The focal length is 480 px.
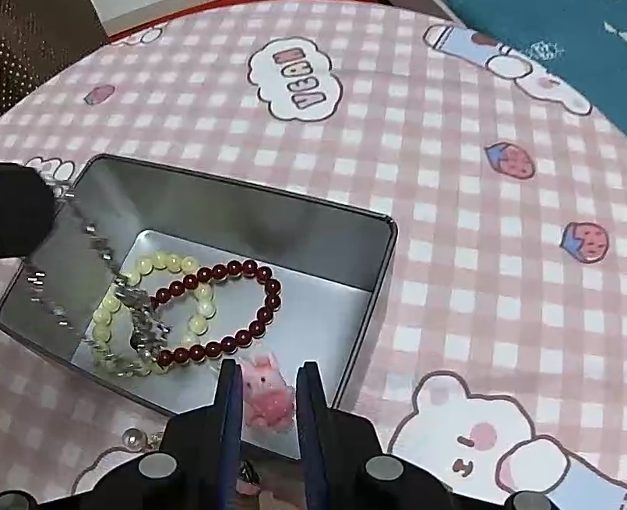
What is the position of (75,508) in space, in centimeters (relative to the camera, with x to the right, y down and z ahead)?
(-4.0, 4.5, 6.8)

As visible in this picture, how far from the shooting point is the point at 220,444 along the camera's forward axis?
0.285 feet

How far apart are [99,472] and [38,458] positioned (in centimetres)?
3.7

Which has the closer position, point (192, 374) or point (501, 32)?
point (192, 374)

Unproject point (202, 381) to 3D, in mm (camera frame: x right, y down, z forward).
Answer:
(-51, 59, 214)

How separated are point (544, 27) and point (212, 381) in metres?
0.901

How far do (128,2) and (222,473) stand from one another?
123.0cm

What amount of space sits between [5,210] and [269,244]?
152 mm

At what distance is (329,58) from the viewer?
32.8cm

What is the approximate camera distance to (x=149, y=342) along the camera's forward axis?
0.217 metres

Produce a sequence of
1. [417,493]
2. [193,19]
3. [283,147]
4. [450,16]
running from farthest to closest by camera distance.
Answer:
1. [450,16]
2. [193,19]
3. [283,147]
4. [417,493]

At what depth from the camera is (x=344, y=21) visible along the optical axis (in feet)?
1.150

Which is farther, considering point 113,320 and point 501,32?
point 501,32

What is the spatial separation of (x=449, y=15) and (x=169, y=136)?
2.588ft

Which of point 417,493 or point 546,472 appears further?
point 546,472

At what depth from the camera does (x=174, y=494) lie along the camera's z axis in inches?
2.89

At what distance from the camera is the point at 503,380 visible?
0.673ft

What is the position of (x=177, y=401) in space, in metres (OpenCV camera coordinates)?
(-0.062, 0.068, 0.210)

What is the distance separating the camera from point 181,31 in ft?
1.202

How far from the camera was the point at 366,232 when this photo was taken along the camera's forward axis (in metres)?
0.187

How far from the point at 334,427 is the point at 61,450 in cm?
18.0

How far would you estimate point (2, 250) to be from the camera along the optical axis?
0.267ft

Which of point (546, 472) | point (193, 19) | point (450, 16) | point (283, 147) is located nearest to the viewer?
point (546, 472)
